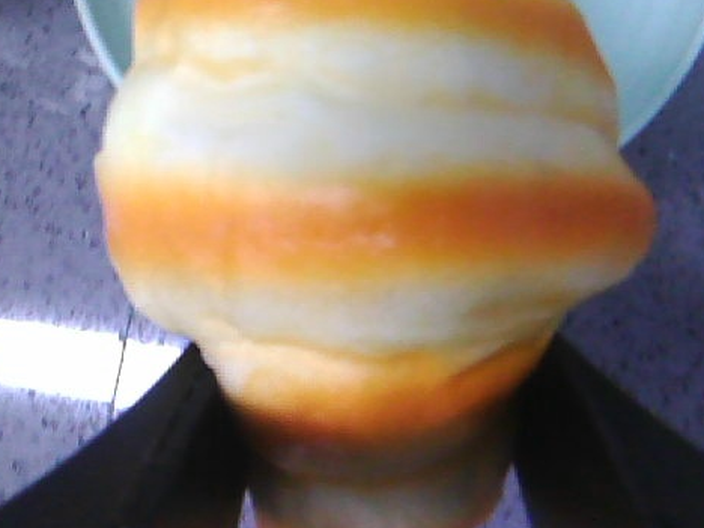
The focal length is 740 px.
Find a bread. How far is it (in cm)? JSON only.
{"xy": [369, 187], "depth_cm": 8.5}
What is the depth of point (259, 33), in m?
0.088
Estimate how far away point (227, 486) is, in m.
0.102
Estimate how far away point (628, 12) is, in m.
0.233
